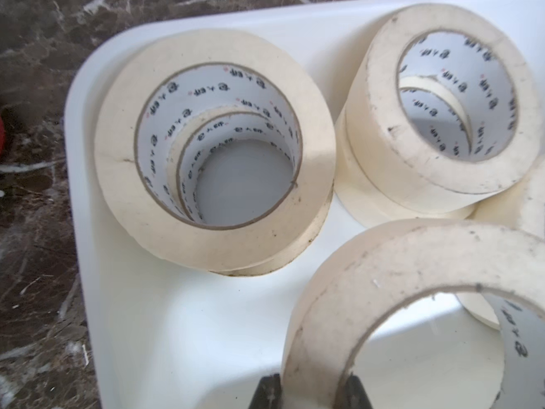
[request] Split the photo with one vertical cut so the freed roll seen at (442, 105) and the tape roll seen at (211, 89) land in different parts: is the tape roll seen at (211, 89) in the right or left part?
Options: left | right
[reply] left
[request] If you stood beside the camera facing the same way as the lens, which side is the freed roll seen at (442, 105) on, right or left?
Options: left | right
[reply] right
